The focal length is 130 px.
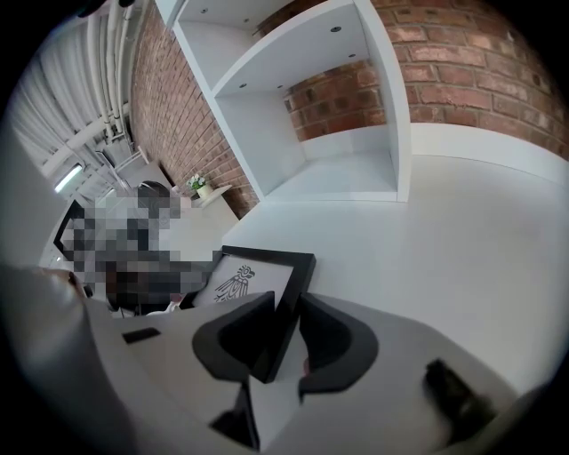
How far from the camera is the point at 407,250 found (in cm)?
10.4

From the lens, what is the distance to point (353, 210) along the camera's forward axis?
0.18 m

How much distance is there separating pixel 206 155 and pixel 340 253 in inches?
41.70

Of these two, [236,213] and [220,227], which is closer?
[220,227]

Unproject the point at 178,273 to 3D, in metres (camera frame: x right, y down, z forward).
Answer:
(-0.124, 0.055, 0.124)

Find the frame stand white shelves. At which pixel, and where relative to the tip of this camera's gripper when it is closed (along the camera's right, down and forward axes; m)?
[337, 115], offset (0.166, -0.403, 0.235)

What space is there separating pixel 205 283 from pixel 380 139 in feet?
1.55

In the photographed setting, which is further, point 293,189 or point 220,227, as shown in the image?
point 220,227

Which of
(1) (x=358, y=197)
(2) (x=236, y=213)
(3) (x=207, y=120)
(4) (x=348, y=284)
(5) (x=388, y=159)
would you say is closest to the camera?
(4) (x=348, y=284)

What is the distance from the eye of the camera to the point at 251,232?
234mm

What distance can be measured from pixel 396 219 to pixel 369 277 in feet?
0.28

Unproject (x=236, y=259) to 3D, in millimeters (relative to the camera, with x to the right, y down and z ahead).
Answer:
(-60, 41, 152)

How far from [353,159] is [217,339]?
378 millimetres

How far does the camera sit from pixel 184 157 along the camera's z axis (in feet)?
3.24

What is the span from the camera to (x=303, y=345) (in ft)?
0.29

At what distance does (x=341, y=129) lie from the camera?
36.7 cm

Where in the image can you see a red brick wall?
(481, 72)

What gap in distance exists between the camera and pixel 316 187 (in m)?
0.24

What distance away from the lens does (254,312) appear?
0.08m
